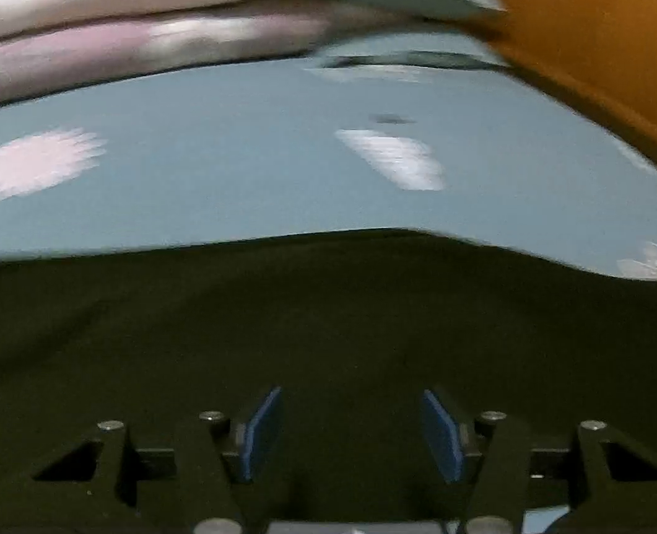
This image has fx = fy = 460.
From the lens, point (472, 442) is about 3.6 inches away.
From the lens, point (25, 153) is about 16.9 inches away.
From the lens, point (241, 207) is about 15.3 inches away.
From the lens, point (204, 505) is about 2.5 inches away.
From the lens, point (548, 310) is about 12.5 inches away.
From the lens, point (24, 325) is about 10.0 inches away.
